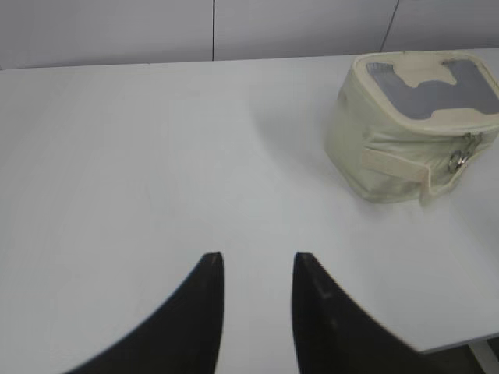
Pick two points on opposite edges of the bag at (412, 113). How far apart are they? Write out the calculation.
Physical size ≈ 18.4 cm
Opposite edges: (412, 51), (412, 199)
Apparent size = 199 - 51 = 148 px
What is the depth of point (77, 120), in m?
0.552
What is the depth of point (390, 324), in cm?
38.9
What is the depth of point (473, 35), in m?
0.837
